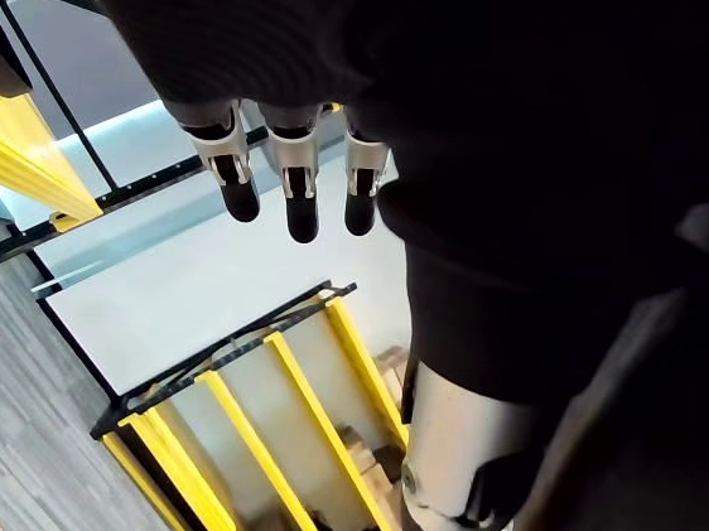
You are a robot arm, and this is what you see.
Tell me how far into the scene the spot at pixel x=461, y=381 sits, measured from the camera.
It's 0.084 meters away.

How much distance lies between the spot at pixel x=496, y=367 and the spot at pixel x=461, y=381, point to point?
Approximately 0.010 meters.

The spot at pixel x=150, y=67 and the spot at pixel x=511, y=448: which is further from the camera?
Looks like the spot at pixel x=511, y=448.

How far is the spot at pixel x=150, y=67 away from the spot at pixel x=498, y=450?
~0.109 meters

Depth estimate for the spot at pixel x=428, y=328, please.
It's 0.083 meters away.

the depth at the spot at pixel x=498, y=450?
About 0.094 meters from the camera.

what is distance between the spot at pixel x=511, y=448 and the spot at pixel x=428, y=328
They're about 0.042 meters apart.

What's the range from the camera to the spot at pixel x=496, y=367?
Depth: 0.078 meters.

